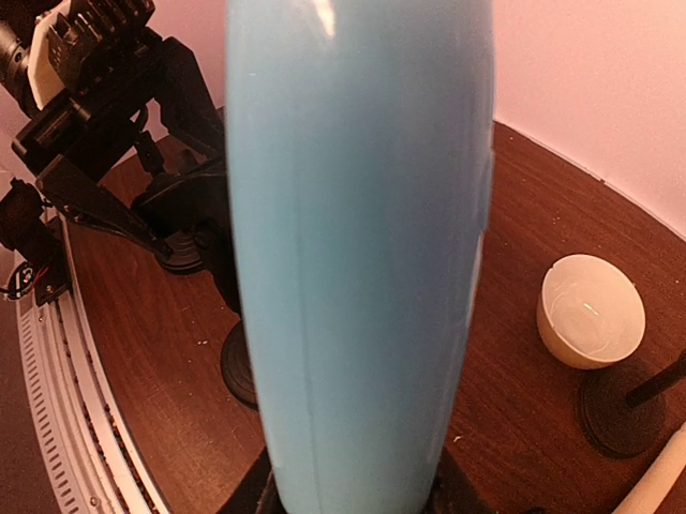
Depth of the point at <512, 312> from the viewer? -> 36 centimetres
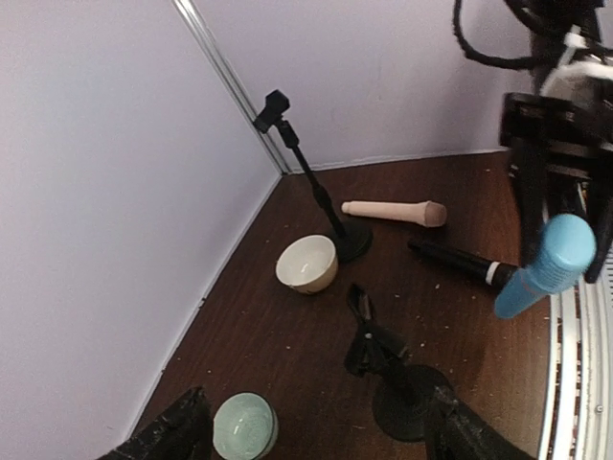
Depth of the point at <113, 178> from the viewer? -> 58 centimetres
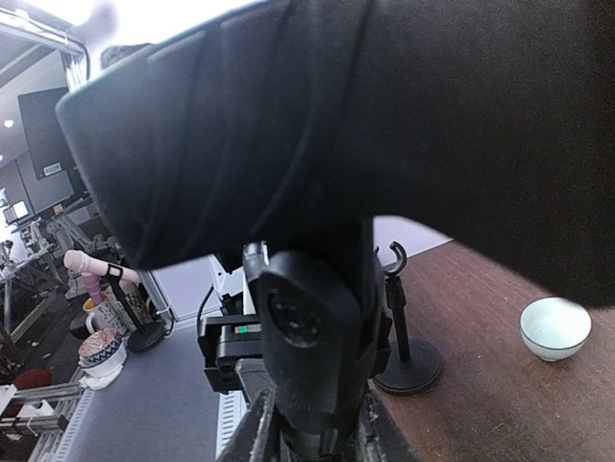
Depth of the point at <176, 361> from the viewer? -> 62 centimetres
